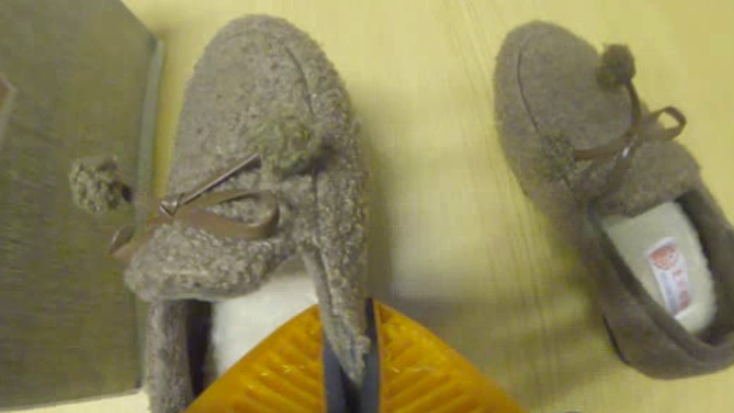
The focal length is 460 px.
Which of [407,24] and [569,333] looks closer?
[569,333]

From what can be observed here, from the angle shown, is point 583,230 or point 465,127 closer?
point 583,230

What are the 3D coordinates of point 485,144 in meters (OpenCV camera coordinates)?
(0.068, -0.039, 0.256)

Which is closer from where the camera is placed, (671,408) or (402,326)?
(402,326)

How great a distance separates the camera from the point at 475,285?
23.1 centimetres

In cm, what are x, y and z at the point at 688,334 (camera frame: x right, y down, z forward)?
(12.6, 6.6, 14.6)

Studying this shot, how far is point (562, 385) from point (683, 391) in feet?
0.27

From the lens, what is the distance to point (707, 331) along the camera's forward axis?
159 millimetres

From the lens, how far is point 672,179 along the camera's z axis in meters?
0.15

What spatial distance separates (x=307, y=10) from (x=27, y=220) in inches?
9.63

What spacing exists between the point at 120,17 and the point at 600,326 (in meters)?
0.35

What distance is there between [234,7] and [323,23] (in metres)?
0.07

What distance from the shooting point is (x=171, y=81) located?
0.29 m

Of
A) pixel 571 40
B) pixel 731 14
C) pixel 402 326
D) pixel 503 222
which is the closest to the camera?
pixel 402 326

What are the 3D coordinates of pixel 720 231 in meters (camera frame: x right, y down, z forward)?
(0.158, 0.022, 0.164)

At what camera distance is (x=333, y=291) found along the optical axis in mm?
125

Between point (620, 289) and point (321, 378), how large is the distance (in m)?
0.13

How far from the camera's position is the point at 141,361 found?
23.2cm

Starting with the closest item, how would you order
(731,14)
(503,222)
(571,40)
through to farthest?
(571,40), (503,222), (731,14)

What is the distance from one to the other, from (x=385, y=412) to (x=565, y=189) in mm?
132

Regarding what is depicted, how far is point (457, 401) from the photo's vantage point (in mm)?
97

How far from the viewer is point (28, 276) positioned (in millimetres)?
153

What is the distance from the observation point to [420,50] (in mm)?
281
